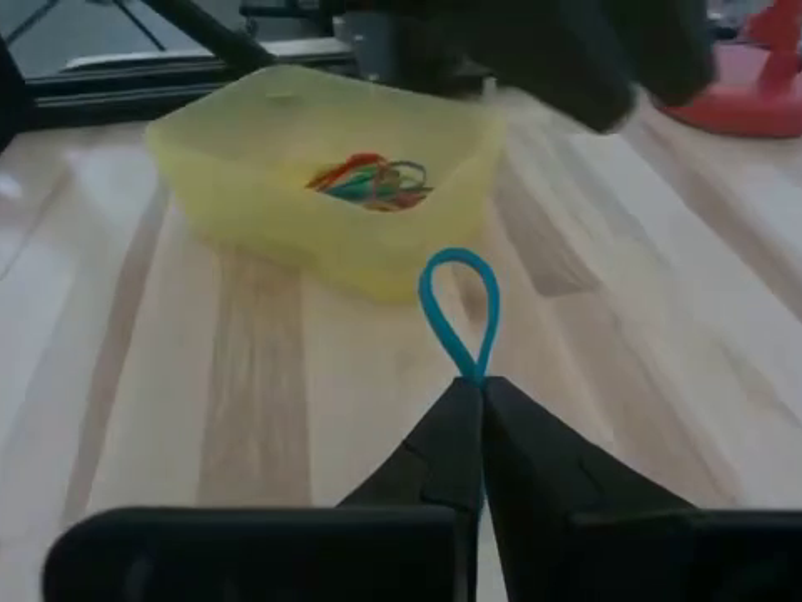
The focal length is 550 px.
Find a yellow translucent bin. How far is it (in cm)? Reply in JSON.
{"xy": [243, 147], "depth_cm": 37.1}
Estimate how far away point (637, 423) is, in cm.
24.6
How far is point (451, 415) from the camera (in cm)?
8.6
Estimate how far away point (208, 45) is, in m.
0.441
